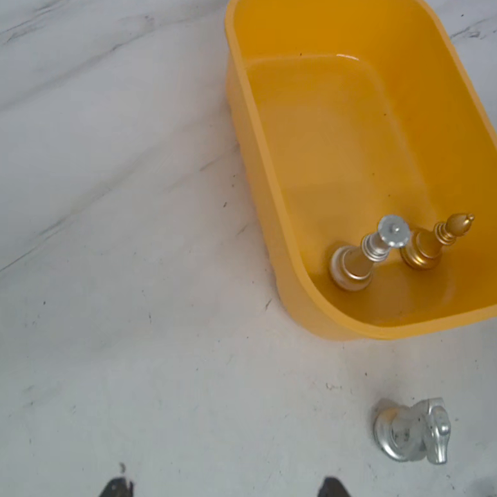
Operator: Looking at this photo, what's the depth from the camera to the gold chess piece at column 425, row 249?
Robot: roughly 296 millimetres
